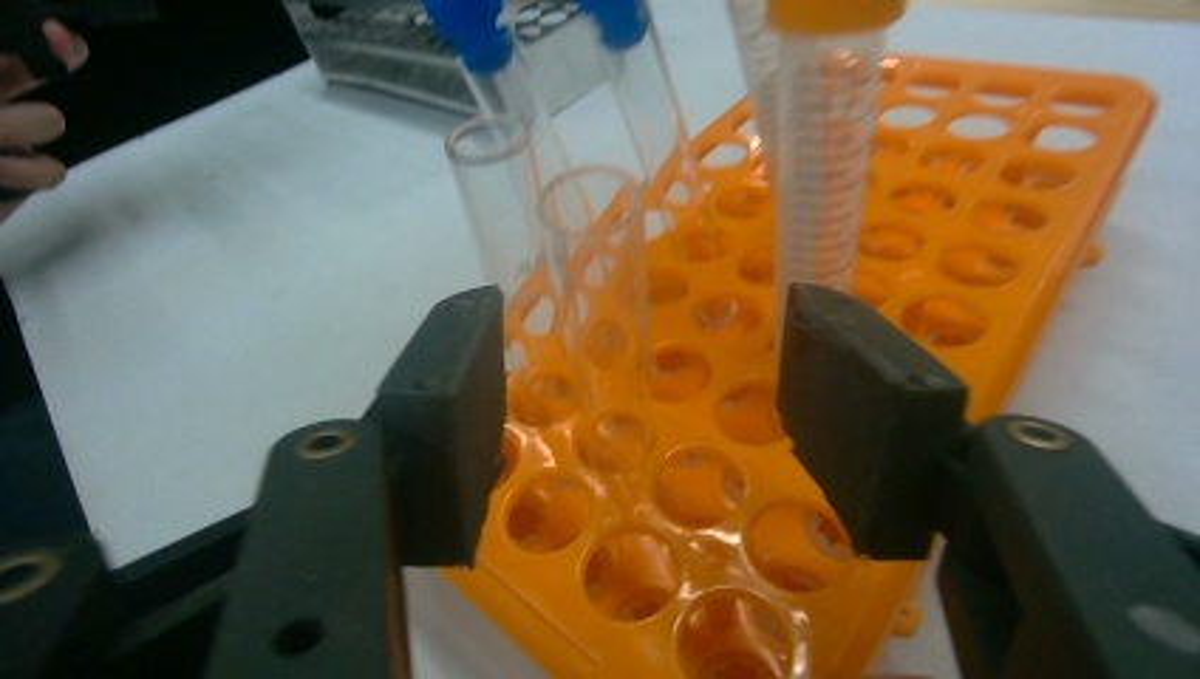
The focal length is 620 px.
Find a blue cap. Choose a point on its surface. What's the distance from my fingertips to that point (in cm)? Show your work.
Where the fingertips would meet: at (647, 375), depth: about 11.2 cm
Blue cap: at (485, 32), depth: about 13.4 cm
Ahead = object depth - fingertip depth = 13.4 - 11.2 = 2.2 cm
Right of the fingertips: about -3.4 cm
Down from the fingertips: about -7.3 cm
Straight-line distance = sqrt(ahead^2 + right^2 + down^2) = sqrt(2.2^2 + (-3.4)^2 + (-7.3)^2) = 8.3 cm
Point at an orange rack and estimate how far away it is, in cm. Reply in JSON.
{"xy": [706, 584], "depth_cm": 11.2}
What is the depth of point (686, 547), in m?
0.118
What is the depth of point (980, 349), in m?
0.136
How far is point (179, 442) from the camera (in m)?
0.240
